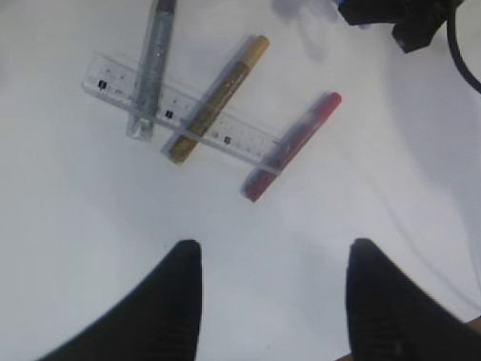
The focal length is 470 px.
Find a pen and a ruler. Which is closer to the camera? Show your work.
Pen: pixel (301, 134), depth ≈ 41.0 cm
Ruler: pixel (109, 82), depth ≈ 33.2 cm
Depths: 33.2 < 41.0
Closer: ruler
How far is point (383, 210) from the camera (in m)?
0.462
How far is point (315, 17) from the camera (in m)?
0.432
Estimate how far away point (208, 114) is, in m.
0.363
